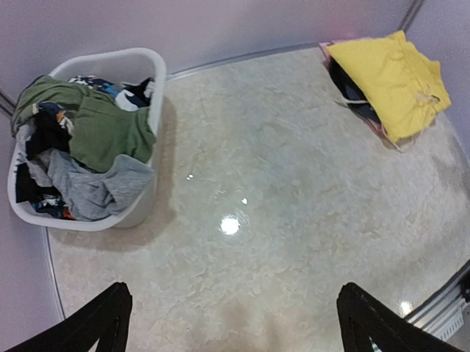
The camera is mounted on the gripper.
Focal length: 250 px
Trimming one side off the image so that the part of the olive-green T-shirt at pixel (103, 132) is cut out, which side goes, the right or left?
left
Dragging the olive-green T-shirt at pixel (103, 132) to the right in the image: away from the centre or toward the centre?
toward the centre
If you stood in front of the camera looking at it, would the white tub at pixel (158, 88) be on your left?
no
